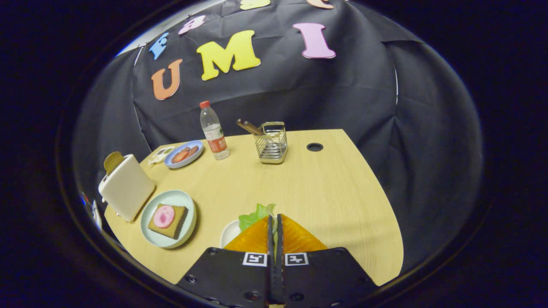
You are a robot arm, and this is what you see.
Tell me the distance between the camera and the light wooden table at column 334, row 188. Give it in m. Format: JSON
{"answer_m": 0.294}

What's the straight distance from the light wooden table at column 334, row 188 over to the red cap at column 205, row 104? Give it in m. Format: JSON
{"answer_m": 0.460}

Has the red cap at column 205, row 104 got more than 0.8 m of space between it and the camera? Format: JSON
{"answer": false}

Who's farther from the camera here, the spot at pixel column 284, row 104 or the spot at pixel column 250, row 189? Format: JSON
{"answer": "spot at pixel column 284, row 104"}

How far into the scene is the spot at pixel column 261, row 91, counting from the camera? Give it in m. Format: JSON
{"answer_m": 0.627}

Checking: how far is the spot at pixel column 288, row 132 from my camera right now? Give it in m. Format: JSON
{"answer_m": 0.622}

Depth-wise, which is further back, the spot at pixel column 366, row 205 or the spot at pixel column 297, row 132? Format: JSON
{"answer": "spot at pixel column 297, row 132"}

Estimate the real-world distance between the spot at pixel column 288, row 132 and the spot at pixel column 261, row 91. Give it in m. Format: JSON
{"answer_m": 0.290}

